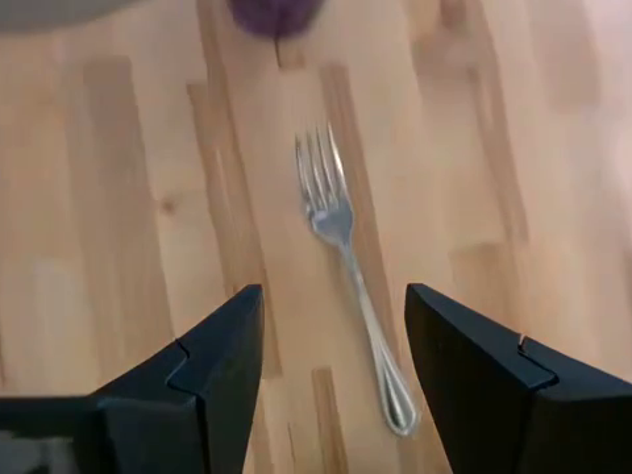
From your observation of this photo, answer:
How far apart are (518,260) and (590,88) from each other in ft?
0.429

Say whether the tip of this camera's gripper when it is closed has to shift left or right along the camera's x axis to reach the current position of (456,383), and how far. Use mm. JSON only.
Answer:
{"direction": "right", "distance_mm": 19}

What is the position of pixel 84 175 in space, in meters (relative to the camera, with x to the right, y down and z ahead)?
(-0.135, -0.036, 0.244)

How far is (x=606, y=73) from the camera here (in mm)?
297

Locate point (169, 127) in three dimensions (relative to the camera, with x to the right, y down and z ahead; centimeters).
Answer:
(-8.8, -6.6, 25.3)

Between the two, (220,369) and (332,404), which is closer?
(220,369)

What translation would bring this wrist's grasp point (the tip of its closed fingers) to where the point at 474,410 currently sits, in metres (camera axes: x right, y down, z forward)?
(0.020, 0.012, -0.035)

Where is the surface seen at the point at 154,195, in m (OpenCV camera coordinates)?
(-0.095, -0.024, 0.249)

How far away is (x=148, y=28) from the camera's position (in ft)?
0.834

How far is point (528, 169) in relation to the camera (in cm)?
28.5

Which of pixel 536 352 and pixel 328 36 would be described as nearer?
pixel 536 352

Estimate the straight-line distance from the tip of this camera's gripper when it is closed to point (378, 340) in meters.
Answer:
0.162

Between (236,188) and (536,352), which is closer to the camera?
(536,352)

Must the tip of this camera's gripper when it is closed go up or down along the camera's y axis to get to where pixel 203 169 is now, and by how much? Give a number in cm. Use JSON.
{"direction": "up", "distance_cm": 5.8}

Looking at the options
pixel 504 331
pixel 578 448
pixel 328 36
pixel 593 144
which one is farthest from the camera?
pixel 593 144

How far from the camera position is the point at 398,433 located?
10.27 inches

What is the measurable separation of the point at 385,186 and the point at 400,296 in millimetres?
69

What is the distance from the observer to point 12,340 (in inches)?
9.16

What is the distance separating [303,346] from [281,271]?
0.153ft

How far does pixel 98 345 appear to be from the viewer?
239mm

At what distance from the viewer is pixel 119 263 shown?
24.4 centimetres

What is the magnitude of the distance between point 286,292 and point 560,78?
0.234 m

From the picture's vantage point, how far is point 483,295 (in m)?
0.275

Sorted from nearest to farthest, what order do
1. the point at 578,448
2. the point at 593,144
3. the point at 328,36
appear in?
the point at 578,448 < the point at 328,36 < the point at 593,144

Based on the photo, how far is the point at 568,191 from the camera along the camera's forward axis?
0.288m

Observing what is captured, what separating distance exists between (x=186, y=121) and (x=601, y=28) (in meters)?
0.290

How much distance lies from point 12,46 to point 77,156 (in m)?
0.075
